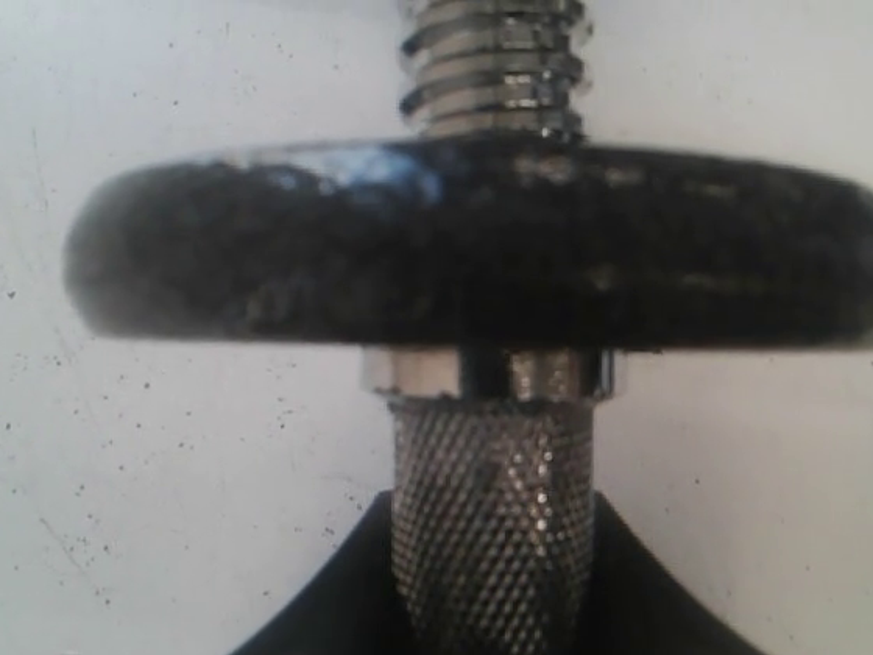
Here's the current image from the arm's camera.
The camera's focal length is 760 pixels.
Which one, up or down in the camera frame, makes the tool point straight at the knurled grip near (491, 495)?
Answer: Up, in its own frame.
